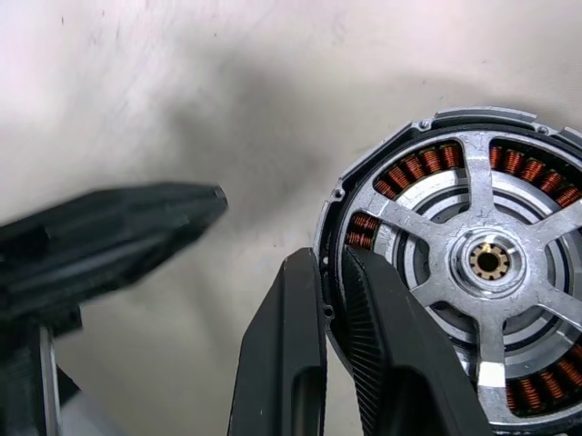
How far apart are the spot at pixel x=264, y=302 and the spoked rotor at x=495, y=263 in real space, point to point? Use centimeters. 6.0
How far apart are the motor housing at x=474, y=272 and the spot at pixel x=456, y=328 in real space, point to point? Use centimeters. 1.6
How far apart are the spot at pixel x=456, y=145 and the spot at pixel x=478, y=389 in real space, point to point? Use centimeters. 6.3
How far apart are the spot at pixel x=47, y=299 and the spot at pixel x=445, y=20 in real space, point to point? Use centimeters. 16.5
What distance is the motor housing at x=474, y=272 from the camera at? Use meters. 0.090
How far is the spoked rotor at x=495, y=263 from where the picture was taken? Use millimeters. 90
